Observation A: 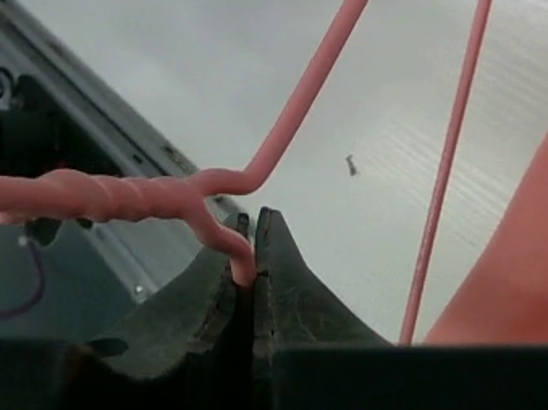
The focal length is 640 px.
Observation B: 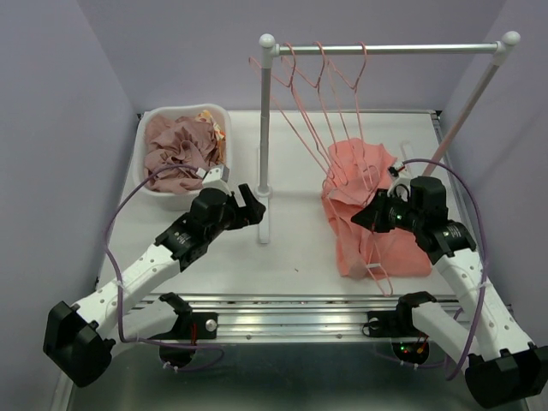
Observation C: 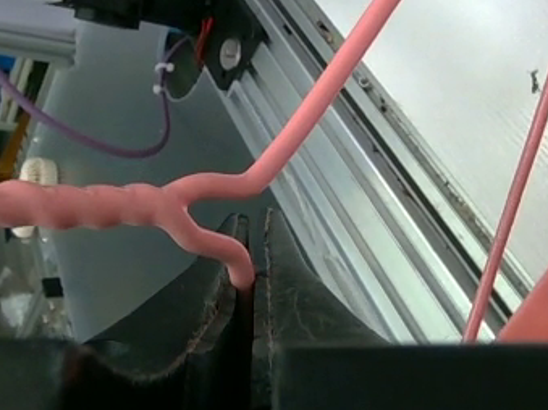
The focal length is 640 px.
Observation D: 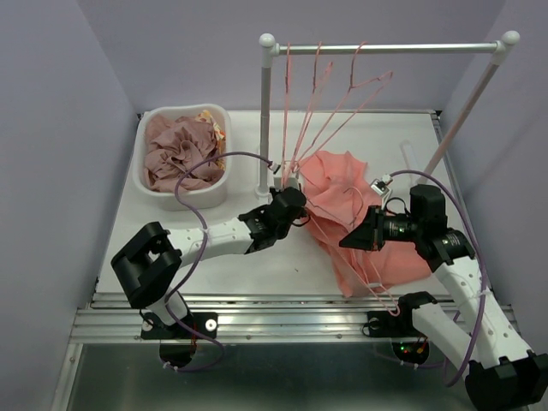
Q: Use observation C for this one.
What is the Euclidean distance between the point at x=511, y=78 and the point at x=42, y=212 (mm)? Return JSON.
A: {"estimate_mm": 289}
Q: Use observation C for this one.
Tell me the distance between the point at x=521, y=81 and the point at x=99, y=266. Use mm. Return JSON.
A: {"estimate_mm": 564}
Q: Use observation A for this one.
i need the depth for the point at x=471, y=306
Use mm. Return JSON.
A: {"estimate_mm": 308}
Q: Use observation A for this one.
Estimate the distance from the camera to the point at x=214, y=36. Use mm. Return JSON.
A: {"estimate_mm": 445}
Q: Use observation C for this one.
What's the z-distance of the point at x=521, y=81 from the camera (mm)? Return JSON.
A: {"estimate_mm": 326}
